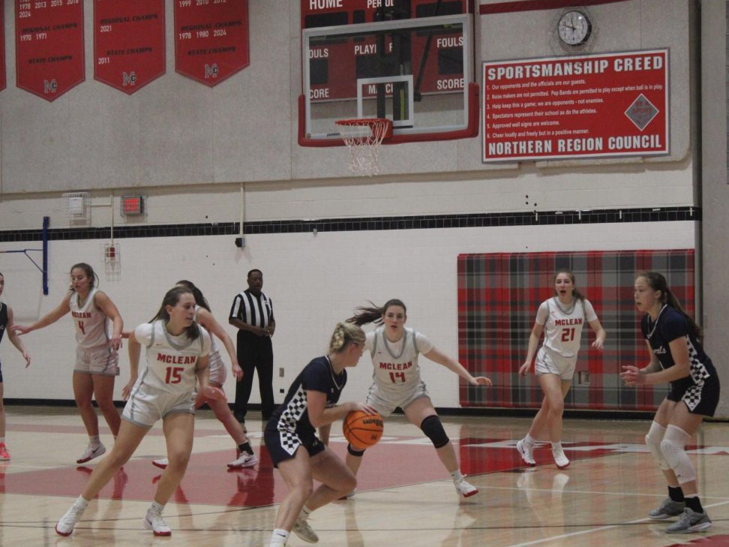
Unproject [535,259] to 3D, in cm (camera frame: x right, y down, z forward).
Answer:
(225, -19, 1586)

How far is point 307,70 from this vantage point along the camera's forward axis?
16.7 m

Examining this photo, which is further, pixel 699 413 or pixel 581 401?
pixel 581 401

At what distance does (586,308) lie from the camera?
37.5 feet

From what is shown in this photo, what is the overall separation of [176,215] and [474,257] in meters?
4.71

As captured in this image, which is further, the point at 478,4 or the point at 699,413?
the point at 478,4

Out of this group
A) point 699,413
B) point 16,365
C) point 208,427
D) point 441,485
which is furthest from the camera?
point 16,365

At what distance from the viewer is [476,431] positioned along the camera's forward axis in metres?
14.4

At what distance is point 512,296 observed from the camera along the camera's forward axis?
52.5ft

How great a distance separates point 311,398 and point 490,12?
1009 centimetres

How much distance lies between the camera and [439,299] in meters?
16.5

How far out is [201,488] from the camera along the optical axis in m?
9.84

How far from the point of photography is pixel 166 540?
24.4 ft

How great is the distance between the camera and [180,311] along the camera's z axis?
7501mm

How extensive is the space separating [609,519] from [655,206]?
8001 mm

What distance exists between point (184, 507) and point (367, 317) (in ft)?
6.47

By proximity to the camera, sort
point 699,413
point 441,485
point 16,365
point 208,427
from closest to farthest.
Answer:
point 699,413 < point 441,485 < point 208,427 < point 16,365

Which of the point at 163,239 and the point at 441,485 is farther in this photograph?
the point at 163,239

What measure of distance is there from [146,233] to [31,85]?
10.3 feet

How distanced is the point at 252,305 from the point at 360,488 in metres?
4.66

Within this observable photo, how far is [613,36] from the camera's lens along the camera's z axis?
1547cm

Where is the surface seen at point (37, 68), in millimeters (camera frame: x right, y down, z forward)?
(-5131, -3217, 18761)

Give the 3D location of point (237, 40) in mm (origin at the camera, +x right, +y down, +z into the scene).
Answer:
(-1850, -3384, 17431)
